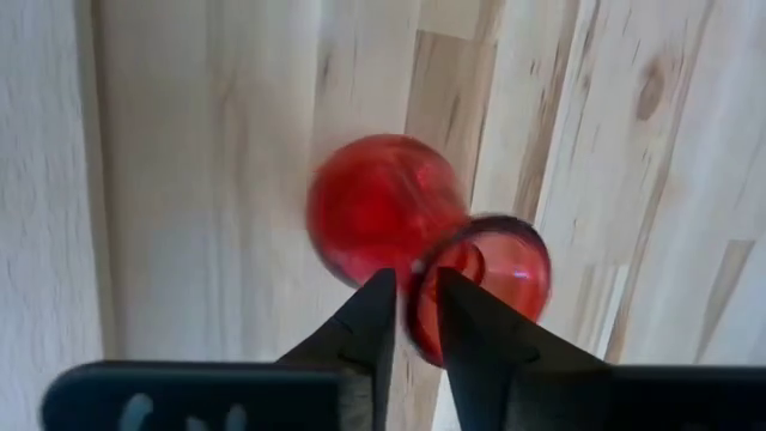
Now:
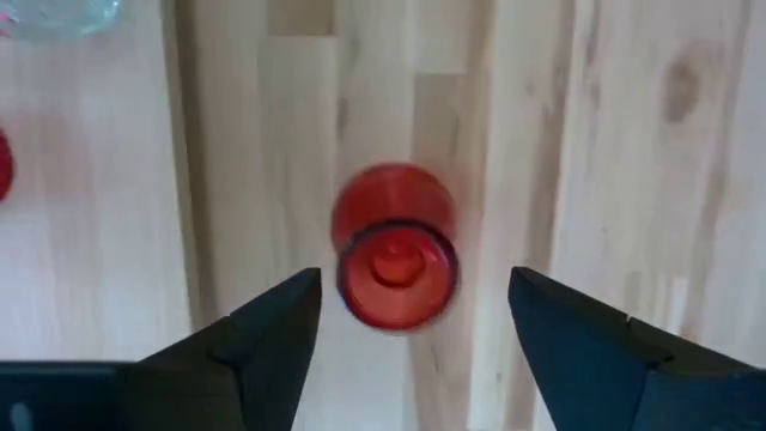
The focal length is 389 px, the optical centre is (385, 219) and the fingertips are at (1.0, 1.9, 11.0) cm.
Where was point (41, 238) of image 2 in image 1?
out of view
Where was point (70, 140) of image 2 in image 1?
out of view
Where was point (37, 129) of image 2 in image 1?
out of view
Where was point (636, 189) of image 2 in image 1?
[604, 183]
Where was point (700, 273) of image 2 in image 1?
[637, 264]
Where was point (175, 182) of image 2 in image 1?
[82, 133]
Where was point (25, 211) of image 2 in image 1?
out of view
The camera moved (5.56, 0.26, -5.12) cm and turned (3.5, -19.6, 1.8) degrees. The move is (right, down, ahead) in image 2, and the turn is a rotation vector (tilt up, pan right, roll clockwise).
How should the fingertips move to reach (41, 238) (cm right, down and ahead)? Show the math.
Match in image 1: out of view, so can't triangulate
Depth ≈ 19.0 cm
Right of the camera ≈ -17.1 cm
Down from the camera ≈ 1.0 cm
From the fingertips = (right, down, depth) − fingertips = (-17.1, 1.0, 19.0) − (1.0, 1.9, 11.0) = (-18.1, -0.9, 8.0) cm
Between the fingers? no
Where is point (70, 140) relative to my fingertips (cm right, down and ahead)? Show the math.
Match in image 1: out of view, so can't triangulate
Depth ≈ 18.1 cm
Right of the camera ≈ -14.9 cm
Down from the camera ≈ -3.7 cm
From the fingertips = (right, down, depth) − fingertips = (-14.9, -3.7, 18.1) − (1.0, 1.9, 11.0) = (-15.9, -5.6, 7.1) cm
Between the fingers? no
